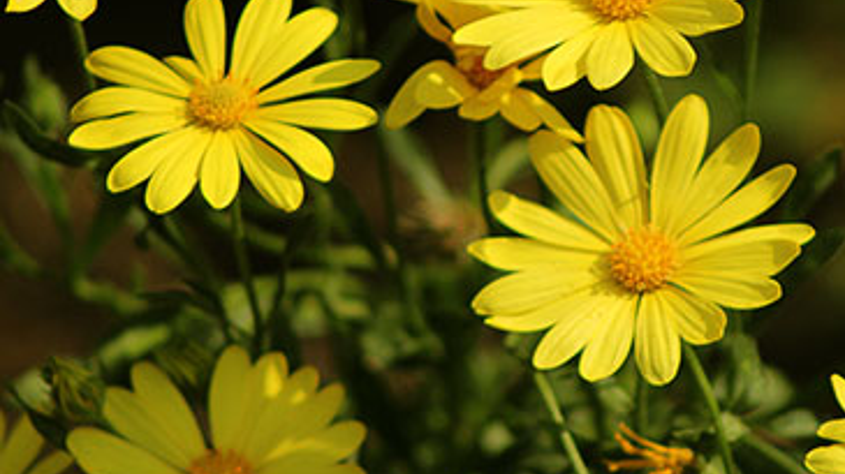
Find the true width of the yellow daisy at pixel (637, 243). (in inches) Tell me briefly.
Probably around 2.5 inches.
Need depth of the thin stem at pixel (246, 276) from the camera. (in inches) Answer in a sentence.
It's 15.5 inches away.
